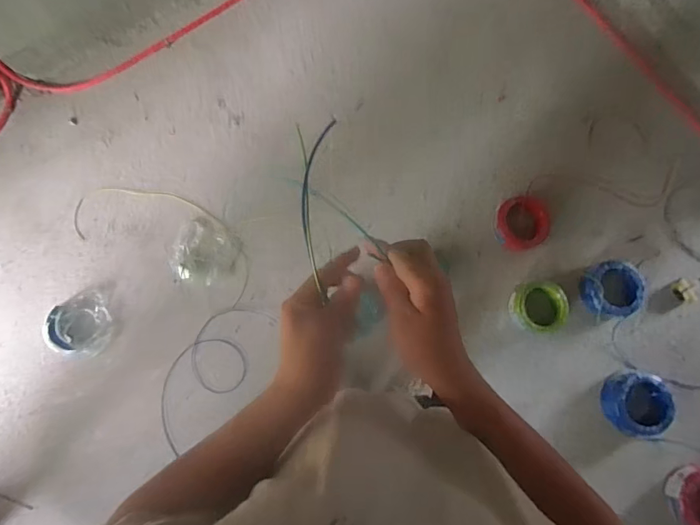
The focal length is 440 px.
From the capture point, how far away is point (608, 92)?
1639 mm

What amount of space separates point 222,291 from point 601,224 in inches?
53.66

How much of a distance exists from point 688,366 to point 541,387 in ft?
1.731

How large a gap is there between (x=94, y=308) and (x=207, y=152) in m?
0.665

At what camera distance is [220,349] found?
1.523 meters

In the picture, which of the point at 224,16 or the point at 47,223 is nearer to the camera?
the point at 47,223

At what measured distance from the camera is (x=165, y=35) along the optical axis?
1739 mm

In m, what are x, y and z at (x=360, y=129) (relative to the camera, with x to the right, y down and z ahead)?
(0.040, -0.489, 1.616)

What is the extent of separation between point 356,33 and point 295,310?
59.32 inches

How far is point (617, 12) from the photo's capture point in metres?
1.780

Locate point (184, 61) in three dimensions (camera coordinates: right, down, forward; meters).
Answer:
(-0.623, -0.757, 1.660)

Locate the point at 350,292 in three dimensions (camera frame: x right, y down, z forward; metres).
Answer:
(0.001, 0.030, 0.437)

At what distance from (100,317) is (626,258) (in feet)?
6.136

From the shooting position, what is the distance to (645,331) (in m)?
1.673

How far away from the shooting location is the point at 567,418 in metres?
1.578

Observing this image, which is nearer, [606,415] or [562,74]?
[606,415]

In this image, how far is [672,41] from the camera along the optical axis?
1714 mm

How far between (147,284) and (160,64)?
2.725ft

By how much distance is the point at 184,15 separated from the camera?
1.731 metres

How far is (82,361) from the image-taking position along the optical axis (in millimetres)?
1480
